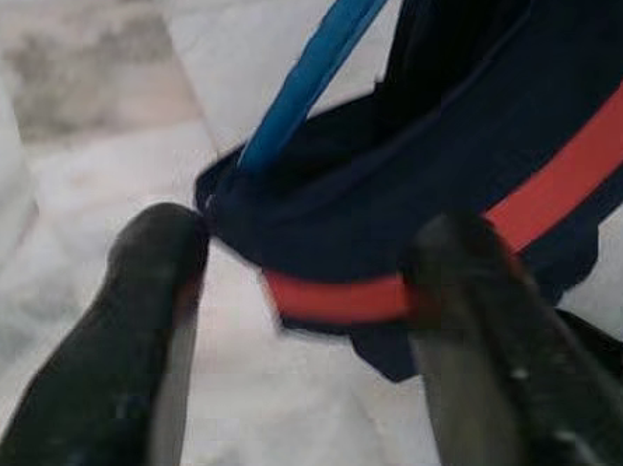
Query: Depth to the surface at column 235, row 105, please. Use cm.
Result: 90.0 cm
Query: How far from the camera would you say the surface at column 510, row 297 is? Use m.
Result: 0.077 m
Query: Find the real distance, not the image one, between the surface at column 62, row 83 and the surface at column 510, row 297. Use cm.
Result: 101.1 cm
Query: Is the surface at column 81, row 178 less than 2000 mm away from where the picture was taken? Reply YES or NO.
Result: YES
